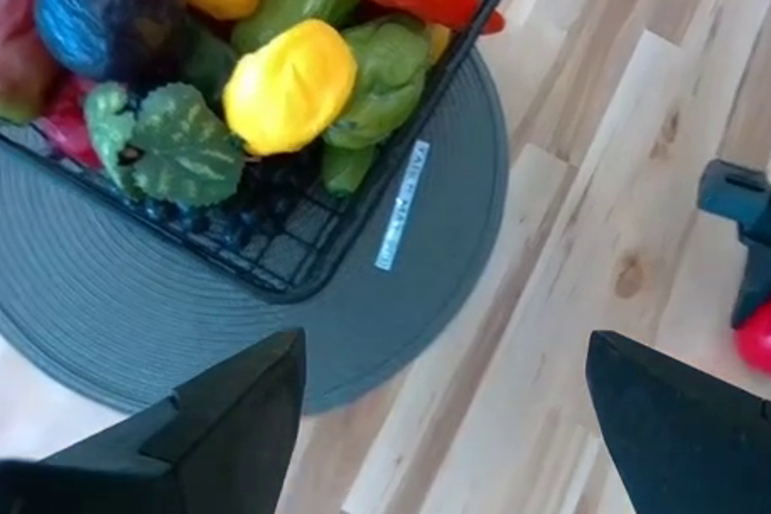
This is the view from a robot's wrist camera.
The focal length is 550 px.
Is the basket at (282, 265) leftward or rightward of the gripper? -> left
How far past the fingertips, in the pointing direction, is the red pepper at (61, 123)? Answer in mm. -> roughly 181 mm
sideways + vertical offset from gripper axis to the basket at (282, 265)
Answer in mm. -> 91 mm left; 66 mm down
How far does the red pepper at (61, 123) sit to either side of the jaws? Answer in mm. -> 184 mm left
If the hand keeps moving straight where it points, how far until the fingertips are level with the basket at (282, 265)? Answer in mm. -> roughly 230 mm
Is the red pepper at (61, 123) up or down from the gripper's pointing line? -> up
